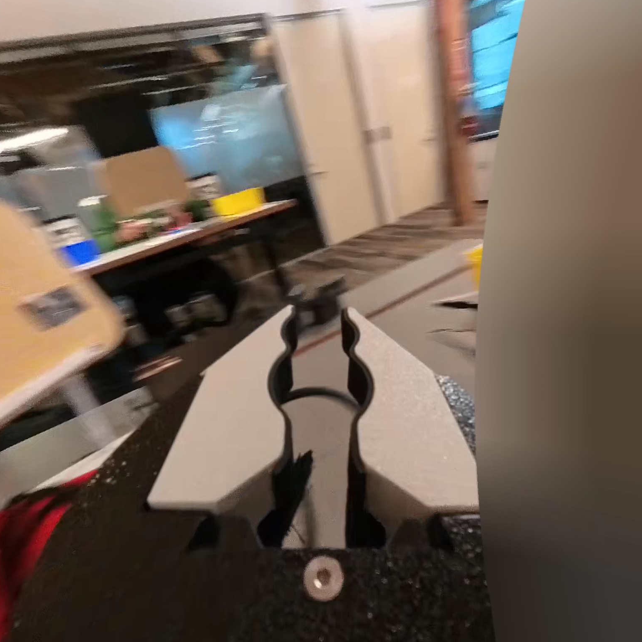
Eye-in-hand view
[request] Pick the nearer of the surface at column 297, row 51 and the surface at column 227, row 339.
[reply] the surface at column 227, row 339
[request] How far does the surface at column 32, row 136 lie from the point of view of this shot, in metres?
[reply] 1.31 m
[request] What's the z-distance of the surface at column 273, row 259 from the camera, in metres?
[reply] 2.29 m
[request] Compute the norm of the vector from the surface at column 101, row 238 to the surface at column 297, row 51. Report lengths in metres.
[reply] 3.22 m
